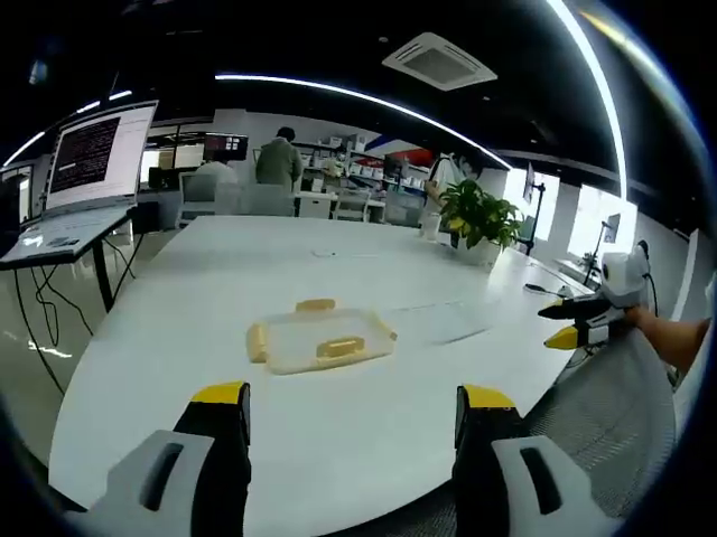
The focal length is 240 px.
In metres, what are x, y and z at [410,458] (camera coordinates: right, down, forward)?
(0.050, 0.164, 0.164)

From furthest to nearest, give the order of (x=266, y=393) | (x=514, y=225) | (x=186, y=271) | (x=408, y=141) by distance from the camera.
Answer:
1. (x=408, y=141)
2. (x=514, y=225)
3. (x=186, y=271)
4. (x=266, y=393)

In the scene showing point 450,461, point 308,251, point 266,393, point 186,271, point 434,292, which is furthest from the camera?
point 308,251

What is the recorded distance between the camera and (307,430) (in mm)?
182

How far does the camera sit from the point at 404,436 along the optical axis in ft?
0.62

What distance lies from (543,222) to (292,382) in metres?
5.87

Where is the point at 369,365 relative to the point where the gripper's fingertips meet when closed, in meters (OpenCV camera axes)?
(0.020, 0.060, 0.158)

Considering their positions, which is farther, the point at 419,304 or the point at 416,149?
the point at 416,149

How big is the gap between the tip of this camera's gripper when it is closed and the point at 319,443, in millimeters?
111

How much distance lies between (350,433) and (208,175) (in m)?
2.39

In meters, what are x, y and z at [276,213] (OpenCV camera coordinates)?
(-0.508, -0.413, 1.433)

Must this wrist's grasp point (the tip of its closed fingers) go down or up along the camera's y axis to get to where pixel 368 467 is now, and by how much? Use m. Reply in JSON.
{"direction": "down", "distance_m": 0.111}

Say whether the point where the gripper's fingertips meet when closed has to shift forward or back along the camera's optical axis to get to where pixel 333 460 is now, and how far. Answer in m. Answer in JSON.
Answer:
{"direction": "forward", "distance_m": 0.032}

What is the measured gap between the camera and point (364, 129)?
4849 mm

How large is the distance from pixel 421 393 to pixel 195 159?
570.3 cm

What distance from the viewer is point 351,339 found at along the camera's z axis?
10.82 inches

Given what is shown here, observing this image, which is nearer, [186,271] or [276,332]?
[276,332]

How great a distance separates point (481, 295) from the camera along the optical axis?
0.57 meters

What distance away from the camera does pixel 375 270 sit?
612 millimetres

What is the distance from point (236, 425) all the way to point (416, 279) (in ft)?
1.88

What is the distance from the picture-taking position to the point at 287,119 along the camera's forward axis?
436.0cm

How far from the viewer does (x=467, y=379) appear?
271 mm

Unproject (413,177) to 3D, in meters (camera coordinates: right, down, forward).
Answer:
(1.389, -2.361, 5.135)

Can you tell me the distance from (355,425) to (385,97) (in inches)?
190.17

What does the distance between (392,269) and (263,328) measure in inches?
16.44

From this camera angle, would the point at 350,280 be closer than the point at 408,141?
Yes

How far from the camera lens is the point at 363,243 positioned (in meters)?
0.85
